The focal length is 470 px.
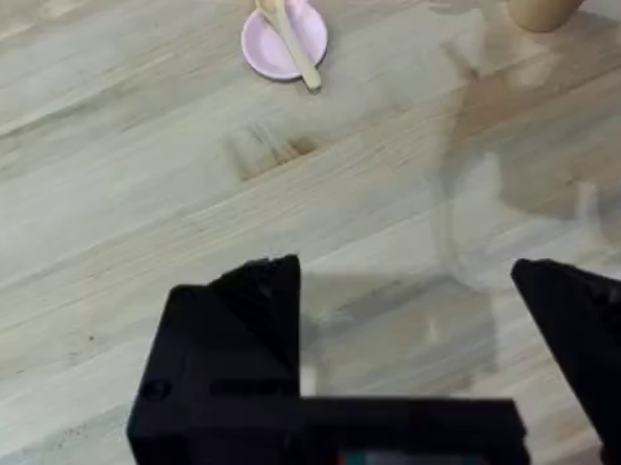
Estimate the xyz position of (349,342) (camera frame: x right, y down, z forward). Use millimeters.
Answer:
(34, 95, 406)

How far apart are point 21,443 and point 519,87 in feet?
1.782

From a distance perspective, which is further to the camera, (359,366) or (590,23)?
(590,23)

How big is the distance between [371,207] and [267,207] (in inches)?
3.71

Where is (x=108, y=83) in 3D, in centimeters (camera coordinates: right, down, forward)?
(-19.3, -14.2, 44.6)

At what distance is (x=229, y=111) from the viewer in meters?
0.439

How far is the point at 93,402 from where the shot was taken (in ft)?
1.326

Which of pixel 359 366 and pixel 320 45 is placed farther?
pixel 320 45

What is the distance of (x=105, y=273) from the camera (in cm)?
42.0

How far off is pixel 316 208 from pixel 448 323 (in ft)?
0.498

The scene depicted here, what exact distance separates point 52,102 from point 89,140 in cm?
5.4

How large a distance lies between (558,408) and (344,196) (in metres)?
0.252

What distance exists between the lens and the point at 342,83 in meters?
0.441

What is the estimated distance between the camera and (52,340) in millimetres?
413

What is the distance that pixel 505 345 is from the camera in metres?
0.402

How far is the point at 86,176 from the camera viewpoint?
43.4 centimetres

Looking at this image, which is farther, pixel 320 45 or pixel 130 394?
pixel 320 45

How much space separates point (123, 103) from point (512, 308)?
398 millimetres

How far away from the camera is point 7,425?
1.322 feet

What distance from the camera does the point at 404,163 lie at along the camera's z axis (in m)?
0.428

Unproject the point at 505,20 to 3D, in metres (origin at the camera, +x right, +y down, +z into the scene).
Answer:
(0.182, -0.199, 0.446)
